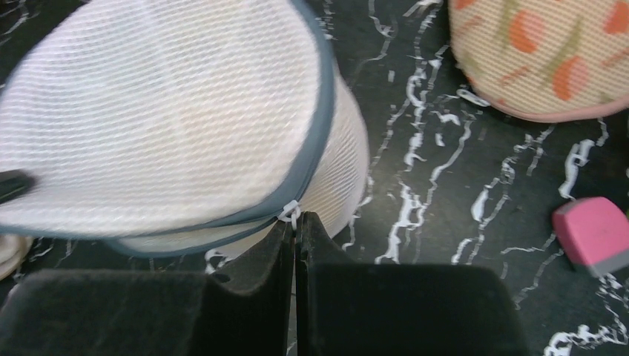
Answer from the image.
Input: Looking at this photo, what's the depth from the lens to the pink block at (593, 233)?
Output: around 24 cm
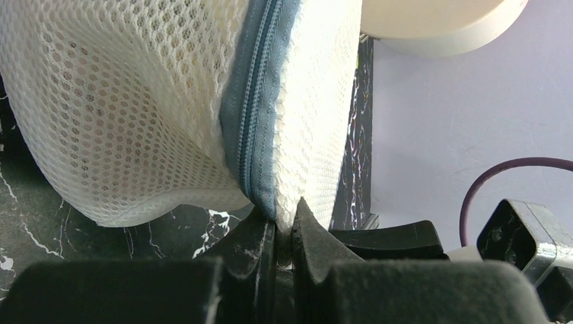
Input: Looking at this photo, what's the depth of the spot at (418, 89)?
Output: around 69 cm
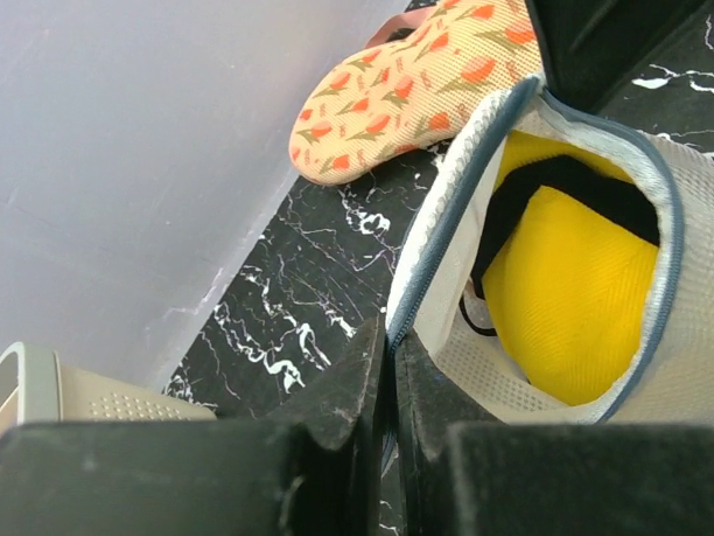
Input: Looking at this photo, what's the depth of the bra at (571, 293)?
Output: around 18 cm
